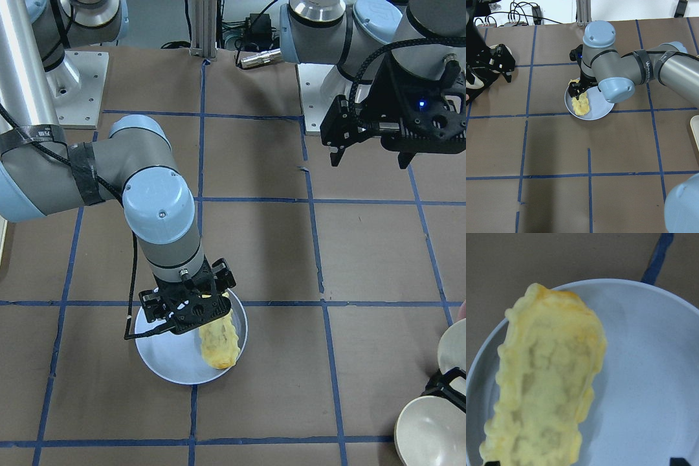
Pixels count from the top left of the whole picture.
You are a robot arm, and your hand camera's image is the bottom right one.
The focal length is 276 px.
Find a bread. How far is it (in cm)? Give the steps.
Pixel: (547, 402)
Endpoints: (500, 392), (588, 410)
Size in pixels = sqrt((588 - 500)**2 + (410 - 392)**2) = 90 px
Actual size ~ 5.8 cm
Depth = focal length * actual size / size in pixels = 276 * 5.8 / 90 = 17.8 cm
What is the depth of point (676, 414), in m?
0.208
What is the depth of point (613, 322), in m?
0.206
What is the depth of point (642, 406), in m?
0.210
